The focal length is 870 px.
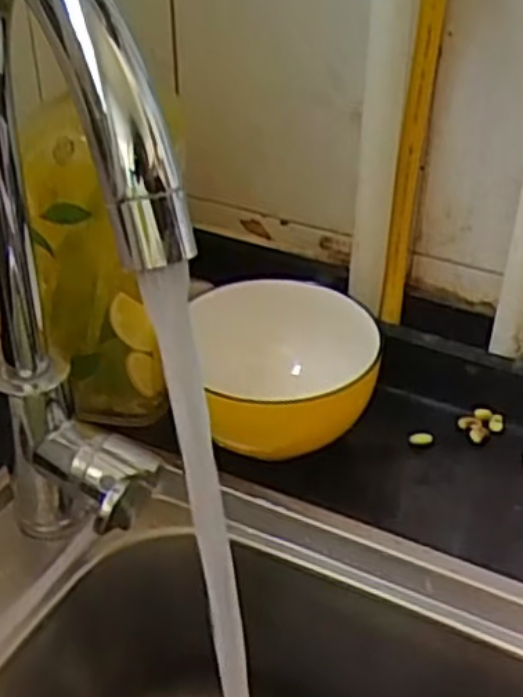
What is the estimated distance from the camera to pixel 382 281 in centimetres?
63.0

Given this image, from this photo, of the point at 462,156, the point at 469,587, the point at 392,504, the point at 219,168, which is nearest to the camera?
the point at 469,587

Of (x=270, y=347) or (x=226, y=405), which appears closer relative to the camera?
(x=226, y=405)

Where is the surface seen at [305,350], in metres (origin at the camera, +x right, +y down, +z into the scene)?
(0.029, 0.002, 0.591)

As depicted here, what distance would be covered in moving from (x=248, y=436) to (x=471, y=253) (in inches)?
9.02

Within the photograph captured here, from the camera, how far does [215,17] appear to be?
0.631 meters

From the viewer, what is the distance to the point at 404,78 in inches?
22.14

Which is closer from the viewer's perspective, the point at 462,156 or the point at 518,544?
the point at 518,544

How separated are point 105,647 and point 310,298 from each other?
27.8 centimetres

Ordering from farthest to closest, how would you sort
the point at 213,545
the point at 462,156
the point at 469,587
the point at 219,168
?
the point at 219,168, the point at 462,156, the point at 469,587, the point at 213,545

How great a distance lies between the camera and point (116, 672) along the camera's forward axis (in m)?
0.592

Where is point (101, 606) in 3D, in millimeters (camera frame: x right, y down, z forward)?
(-110, 178, 594)

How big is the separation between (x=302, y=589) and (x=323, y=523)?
0.045 meters

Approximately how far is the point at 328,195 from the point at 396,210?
75mm

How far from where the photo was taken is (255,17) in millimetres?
613

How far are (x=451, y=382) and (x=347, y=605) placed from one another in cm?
17.6

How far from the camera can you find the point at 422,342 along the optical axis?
0.606 m

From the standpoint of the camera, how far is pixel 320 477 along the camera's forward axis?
0.556m

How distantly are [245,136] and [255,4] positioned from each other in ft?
0.326

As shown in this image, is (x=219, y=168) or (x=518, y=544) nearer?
(x=518, y=544)

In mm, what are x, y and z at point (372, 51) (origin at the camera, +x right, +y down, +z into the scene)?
(70, -187, 561)

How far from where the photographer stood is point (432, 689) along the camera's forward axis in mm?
509

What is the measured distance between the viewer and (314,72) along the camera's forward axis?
616mm
